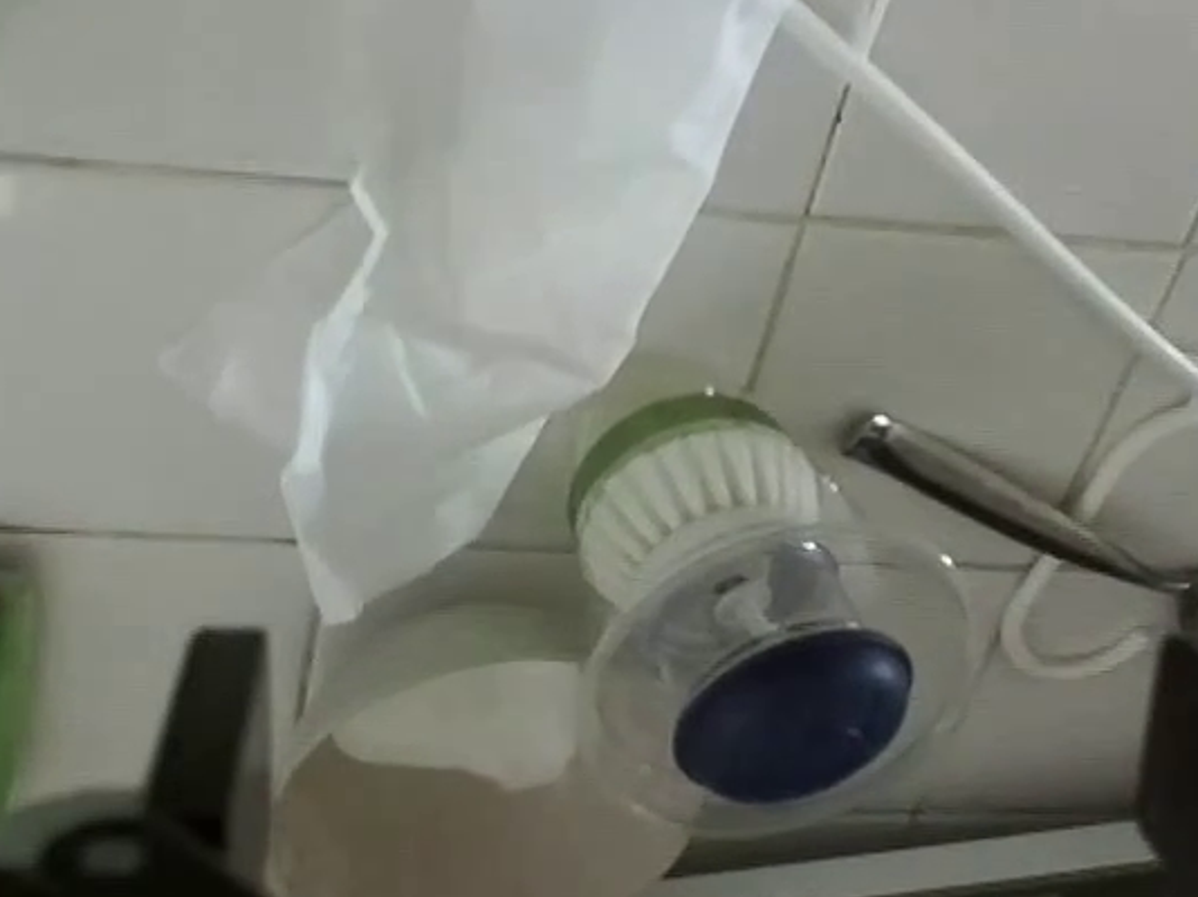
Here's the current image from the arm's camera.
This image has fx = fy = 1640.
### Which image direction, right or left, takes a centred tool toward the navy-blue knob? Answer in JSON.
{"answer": "right"}

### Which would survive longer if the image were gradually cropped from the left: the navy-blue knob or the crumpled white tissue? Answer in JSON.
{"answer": "the navy-blue knob"}

